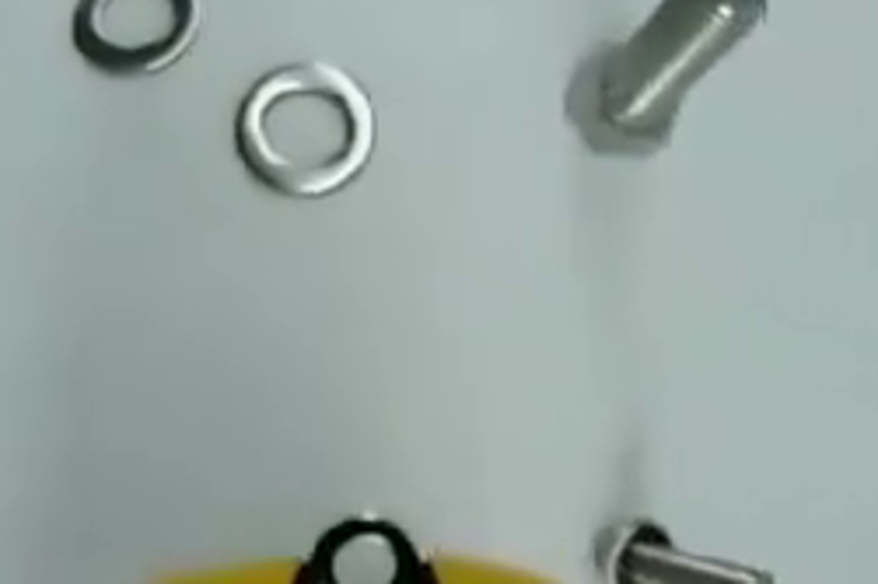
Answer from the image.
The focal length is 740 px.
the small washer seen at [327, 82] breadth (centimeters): 3.4
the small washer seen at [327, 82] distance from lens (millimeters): 192
